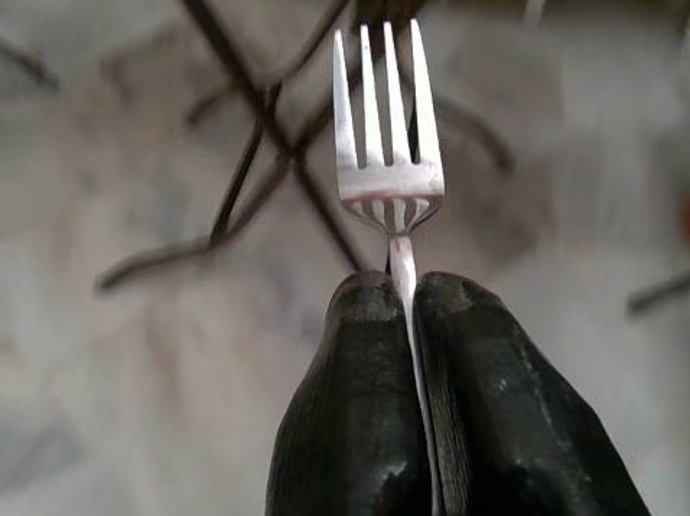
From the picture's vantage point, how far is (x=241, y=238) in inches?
39.38

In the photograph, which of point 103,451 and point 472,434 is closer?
point 472,434

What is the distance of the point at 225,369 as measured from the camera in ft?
2.799

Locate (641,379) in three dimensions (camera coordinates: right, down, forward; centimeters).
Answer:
(44.7, 18.4, 87.9)

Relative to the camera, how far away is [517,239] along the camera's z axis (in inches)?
40.73

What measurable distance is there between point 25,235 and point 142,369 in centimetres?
34.0

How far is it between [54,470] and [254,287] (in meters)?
0.374

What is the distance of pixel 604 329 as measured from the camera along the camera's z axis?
36.42 inches

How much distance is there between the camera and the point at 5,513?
0.742 metres

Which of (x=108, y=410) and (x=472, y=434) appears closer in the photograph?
(x=472, y=434)

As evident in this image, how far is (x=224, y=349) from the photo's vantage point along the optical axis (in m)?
0.872

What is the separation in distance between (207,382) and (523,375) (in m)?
0.824

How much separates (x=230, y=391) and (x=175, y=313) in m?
0.158

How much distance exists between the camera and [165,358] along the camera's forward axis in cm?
85.9

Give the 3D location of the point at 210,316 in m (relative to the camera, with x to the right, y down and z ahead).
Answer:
(-0.209, 0.090, 0.903)

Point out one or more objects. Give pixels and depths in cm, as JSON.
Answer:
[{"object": "fork", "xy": [391, 182], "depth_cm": 12.0}]

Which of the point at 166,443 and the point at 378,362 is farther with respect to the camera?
the point at 166,443

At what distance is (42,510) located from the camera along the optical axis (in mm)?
747
